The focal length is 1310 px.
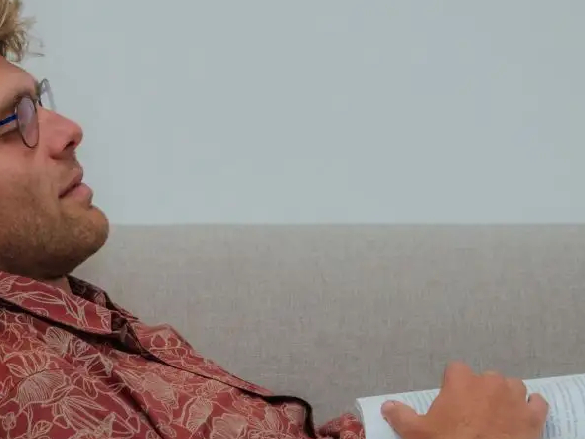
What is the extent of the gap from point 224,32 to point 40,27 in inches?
12.3

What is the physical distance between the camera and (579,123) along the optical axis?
2.31m

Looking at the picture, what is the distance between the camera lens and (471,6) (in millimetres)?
2310

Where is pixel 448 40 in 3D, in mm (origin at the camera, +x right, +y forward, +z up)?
(271, 2302, 309)

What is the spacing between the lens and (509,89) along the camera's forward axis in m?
2.30

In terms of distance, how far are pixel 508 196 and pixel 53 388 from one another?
1.18 metres

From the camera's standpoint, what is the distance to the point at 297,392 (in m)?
1.97

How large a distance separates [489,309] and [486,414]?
56 centimetres

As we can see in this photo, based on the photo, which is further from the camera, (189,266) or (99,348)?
(189,266)

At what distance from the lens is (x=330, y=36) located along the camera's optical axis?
2.29 metres

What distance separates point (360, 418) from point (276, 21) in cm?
86

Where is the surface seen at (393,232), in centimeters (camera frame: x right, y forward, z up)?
(16, 207, -2)

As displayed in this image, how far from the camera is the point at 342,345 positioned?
198 cm

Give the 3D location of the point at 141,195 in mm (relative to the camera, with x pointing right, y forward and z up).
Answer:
(-260, 2282, 40)

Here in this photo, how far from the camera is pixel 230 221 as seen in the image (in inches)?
89.3

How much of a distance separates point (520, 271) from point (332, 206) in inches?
16.1

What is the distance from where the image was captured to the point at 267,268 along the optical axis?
202 cm

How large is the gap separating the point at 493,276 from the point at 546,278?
0.08 m

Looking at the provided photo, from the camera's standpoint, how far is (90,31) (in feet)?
7.46

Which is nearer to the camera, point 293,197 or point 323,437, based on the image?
point 323,437

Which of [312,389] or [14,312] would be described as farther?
[312,389]
